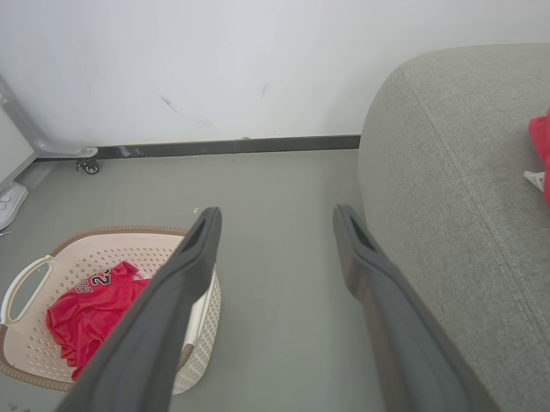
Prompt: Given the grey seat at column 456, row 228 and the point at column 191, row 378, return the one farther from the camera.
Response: The point at column 191, row 378

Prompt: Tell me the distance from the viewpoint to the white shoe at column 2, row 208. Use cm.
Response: 69.2 cm

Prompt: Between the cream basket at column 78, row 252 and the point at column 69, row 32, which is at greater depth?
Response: The point at column 69, row 32

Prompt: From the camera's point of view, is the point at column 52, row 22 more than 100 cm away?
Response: No

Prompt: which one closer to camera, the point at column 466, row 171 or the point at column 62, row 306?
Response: The point at column 466, row 171

